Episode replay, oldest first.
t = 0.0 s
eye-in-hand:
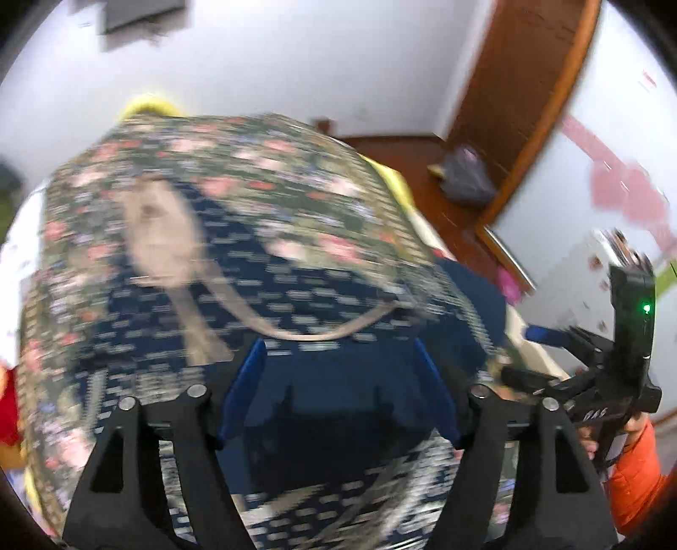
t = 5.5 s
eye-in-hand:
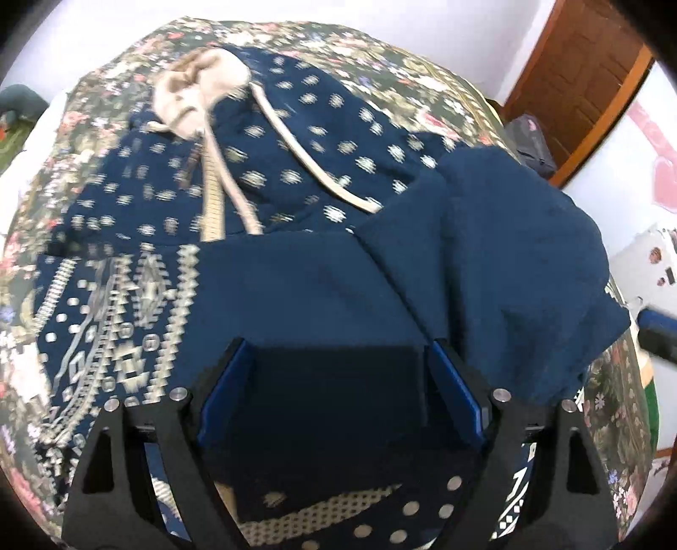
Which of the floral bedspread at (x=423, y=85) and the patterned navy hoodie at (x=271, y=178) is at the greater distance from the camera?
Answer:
Depth comparison of the floral bedspread at (x=423, y=85) and the patterned navy hoodie at (x=271, y=178): the farther is the floral bedspread.
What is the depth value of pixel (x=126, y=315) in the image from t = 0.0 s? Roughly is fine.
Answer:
The distance between the lens and pixel (x=126, y=315) in the image from t = 0.0 s is 230 mm.
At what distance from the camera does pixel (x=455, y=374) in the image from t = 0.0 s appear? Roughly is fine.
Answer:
Looking through the camera, pixel (x=455, y=374) in the image from t = 0.0 s is about 87 mm away.
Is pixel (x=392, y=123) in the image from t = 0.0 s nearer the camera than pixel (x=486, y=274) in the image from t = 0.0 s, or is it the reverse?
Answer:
Between pixel (x=392, y=123) in the image from t = 0.0 s and pixel (x=486, y=274) in the image from t = 0.0 s, the one that comes first in depth is pixel (x=486, y=274) in the image from t = 0.0 s.
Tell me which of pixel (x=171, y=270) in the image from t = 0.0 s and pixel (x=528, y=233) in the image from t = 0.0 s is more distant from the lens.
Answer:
Checking pixel (x=171, y=270) in the image from t = 0.0 s against pixel (x=528, y=233) in the image from t = 0.0 s, the farther from the camera turns out to be pixel (x=528, y=233) in the image from t = 0.0 s.
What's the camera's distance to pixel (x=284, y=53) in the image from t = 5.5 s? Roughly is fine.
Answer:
Along the camera's viewing axis, pixel (x=284, y=53) in the image from t = 5.5 s is 243 mm out.
